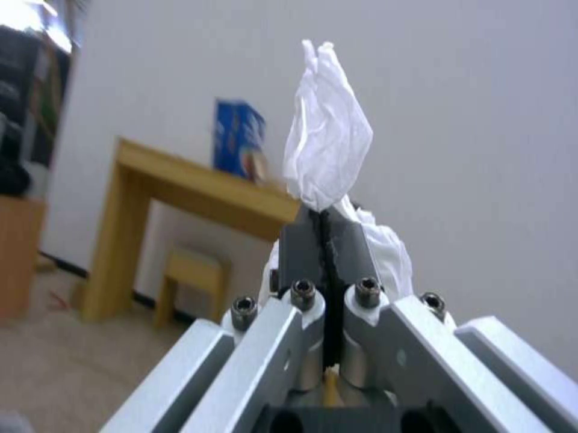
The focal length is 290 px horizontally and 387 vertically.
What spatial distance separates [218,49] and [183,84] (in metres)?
0.24

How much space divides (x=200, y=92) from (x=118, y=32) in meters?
0.58

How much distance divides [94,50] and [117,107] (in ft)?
1.01

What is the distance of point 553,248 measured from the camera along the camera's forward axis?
142.5 centimetres

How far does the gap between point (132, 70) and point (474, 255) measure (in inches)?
79.15

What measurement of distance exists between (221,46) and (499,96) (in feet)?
4.81

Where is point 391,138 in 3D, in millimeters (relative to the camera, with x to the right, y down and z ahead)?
(518, -297, 1473)

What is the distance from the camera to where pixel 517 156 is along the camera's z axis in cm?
142.9

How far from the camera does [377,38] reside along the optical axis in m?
1.50

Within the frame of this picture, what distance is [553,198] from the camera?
4.663 feet

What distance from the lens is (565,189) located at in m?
1.42

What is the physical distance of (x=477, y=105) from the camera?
1.45 metres

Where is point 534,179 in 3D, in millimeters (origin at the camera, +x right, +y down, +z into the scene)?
(1206, -135, 1421)

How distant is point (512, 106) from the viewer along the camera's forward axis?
1430mm

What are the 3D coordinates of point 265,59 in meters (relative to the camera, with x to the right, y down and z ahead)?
(-0.130, -0.638, 1.581)

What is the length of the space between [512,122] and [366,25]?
813 millimetres

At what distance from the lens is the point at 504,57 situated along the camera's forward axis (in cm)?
143.7

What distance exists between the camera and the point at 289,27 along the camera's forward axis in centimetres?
157.2
